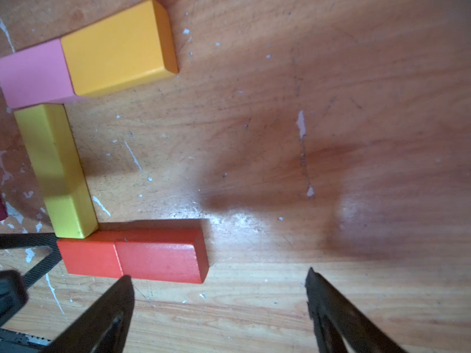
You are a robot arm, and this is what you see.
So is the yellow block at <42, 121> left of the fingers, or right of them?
left

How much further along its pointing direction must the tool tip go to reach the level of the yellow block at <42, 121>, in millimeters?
69mm

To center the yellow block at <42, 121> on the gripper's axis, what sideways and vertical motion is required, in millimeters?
left by 121mm; up by 57mm

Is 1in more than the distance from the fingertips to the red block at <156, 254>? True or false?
false

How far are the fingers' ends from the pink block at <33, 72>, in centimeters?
16.2cm

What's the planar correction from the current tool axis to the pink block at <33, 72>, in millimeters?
left by 118mm; up by 85mm

